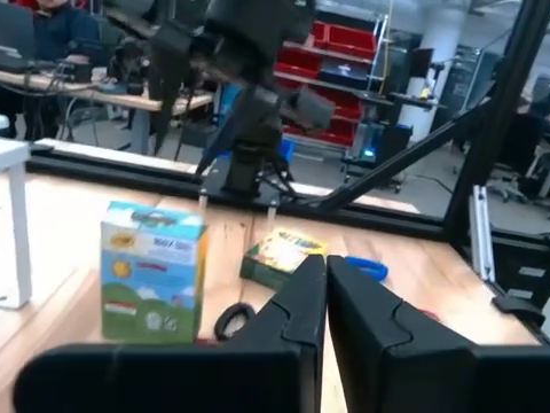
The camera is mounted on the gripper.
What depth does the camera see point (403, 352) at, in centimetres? ~5cm
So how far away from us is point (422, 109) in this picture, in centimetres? ~357cm
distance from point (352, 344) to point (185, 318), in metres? ~0.23m
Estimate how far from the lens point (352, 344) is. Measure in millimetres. ~76mm
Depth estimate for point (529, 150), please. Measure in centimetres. ~340cm
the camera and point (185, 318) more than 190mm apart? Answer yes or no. yes
